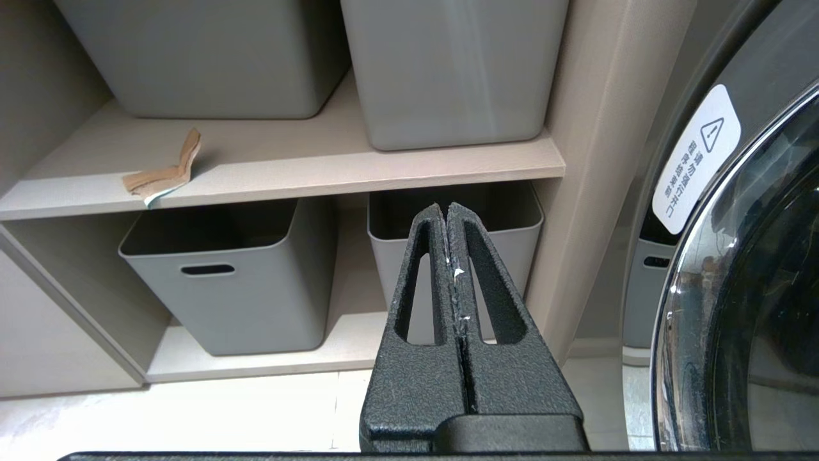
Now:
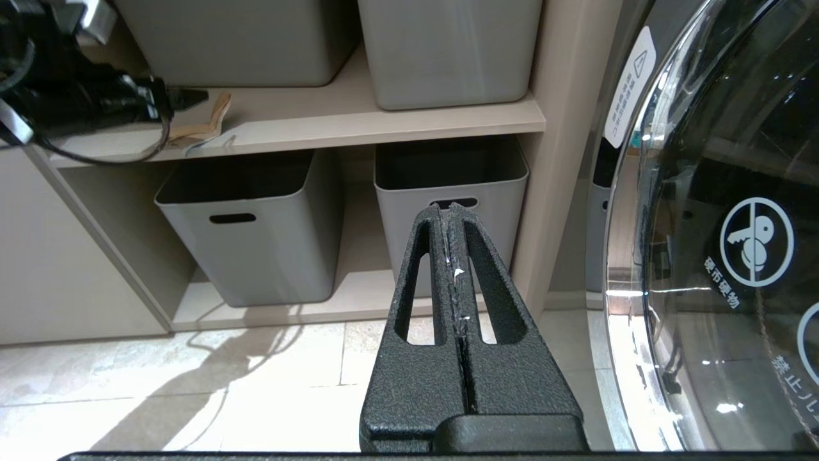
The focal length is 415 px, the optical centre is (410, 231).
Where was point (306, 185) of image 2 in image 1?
[290, 235]
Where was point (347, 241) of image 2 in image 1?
[340, 277]
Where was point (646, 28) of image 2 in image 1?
[721, 87]
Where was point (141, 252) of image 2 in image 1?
[108, 302]
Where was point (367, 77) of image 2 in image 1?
[358, 110]
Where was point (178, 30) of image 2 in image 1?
[142, 58]
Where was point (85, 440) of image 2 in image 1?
out of view
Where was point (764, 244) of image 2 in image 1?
out of view
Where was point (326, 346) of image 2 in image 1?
[318, 395]
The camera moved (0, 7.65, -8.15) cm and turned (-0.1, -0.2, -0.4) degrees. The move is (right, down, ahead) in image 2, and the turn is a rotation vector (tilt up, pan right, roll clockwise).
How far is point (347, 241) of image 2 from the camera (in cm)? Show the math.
Same point in image 1: (340, 277)
Lens distortion: small
With the camera's turn undone = (340, 277) rotated by (0.1, 0.2, 0.4) degrees = (341, 276)
Parallax in y = 276 - 241 = 35 px
Pixels from centre = 276 - 231 = 45 px
Depth = (focal length * move down - pixels from centre * move ahead) / parallax = (415 * 7.65 - 45 * (-8.15)) / 35 = (3174.75 - (-366.75)) / 35 = 3541.5 / 35 = 101.2 cm
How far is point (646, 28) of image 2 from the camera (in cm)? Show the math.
Same point in image 1: (721, 87)
Lens distortion: small
With the camera's turn undone = (721, 87) rotated by (0.1, 0.2, 0.4) degrees = (724, 88)
Parallax in x = 724 - 646 = 78 px
Pixels from centre = 724 - 410 = 314 px
Depth = (focal length * move right - pixels from centre * move ahead) / parallax = (415 * 0 - 314 * (-8.15)) / 78 = (0 - (-2559.1)) / 78 = 2559.1 / 78 = 32.8 cm
